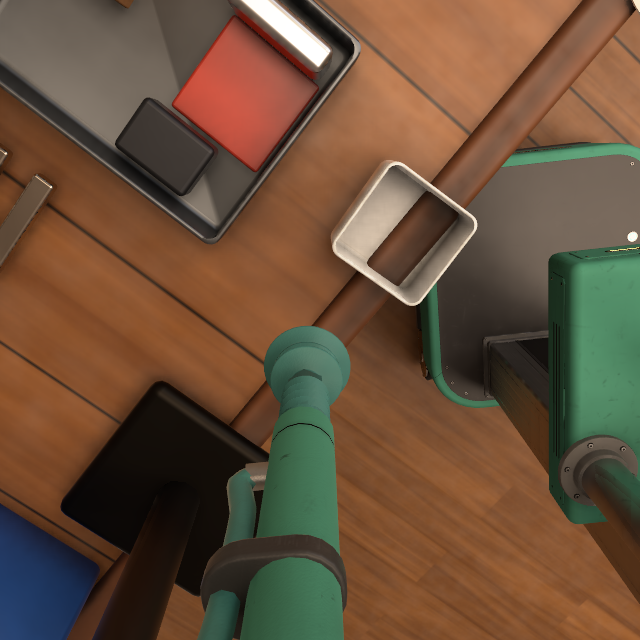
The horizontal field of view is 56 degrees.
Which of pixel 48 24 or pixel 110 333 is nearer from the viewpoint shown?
pixel 48 24

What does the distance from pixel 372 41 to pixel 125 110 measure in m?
0.22

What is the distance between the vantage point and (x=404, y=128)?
527mm

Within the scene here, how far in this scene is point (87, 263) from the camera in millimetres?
558

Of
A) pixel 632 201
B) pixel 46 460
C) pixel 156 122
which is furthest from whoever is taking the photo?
pixel 632 201

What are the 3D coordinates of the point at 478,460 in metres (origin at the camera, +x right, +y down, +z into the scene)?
(0.440, 0.390, 1.682)

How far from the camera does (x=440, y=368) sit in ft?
4.35

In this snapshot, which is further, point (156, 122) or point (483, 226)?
point (483, 226)

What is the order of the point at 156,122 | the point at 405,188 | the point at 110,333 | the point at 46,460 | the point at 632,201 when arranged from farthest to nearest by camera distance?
the point at 632,201 > the point at 46,460 > the point at 110,333 > the point at 405,188 > the point at 156,122

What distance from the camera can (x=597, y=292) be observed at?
64.4 centimetres

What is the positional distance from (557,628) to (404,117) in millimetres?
1846

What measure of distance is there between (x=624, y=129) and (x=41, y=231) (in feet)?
4.50

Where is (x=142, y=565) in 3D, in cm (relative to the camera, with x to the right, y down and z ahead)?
(-13.9, 19.3, 47.6)

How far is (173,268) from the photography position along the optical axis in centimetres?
56.0

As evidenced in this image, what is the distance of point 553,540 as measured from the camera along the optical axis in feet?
5.76

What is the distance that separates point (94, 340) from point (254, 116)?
258 millimetres

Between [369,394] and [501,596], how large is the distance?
771 millimetres

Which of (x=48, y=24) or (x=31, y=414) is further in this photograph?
(x=31, y=414)

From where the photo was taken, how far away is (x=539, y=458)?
1.04 metres

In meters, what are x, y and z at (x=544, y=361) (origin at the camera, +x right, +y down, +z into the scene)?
(0.431, 0.080, 1.164)

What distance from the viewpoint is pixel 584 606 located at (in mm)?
1823

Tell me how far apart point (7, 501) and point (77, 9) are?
1.565 feet

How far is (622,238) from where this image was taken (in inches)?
49.18
